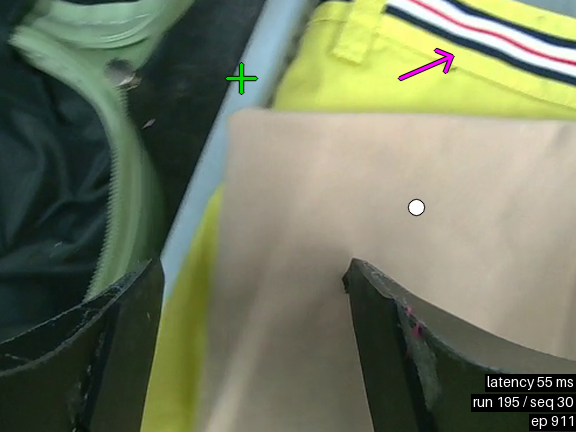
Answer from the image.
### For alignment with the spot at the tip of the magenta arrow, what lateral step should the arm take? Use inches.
right by 2.9 in

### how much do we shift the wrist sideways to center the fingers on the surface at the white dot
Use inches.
right by 2.1 in

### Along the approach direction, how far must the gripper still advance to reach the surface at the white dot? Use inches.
0.7 in

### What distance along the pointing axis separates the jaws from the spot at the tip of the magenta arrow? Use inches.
2.9 in

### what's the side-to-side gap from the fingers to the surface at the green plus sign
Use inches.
left by 0.2 in

